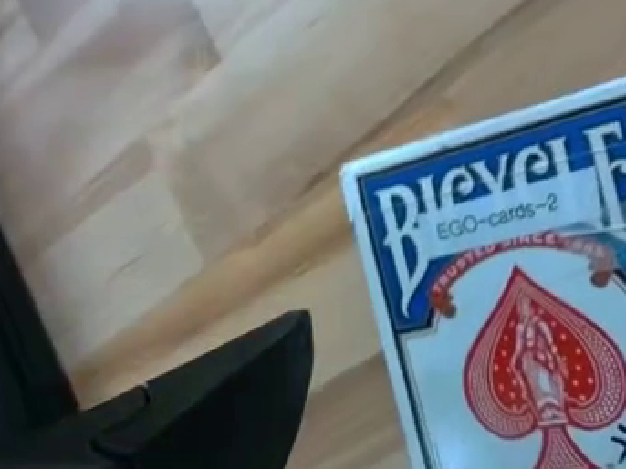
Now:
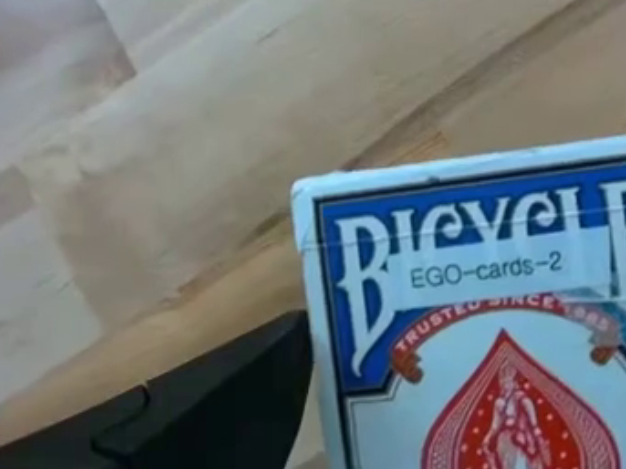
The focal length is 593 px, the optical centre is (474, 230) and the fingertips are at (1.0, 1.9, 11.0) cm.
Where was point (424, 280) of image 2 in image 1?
[448, 232]
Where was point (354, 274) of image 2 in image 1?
[394, 234]
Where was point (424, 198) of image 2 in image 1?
[440, 164]
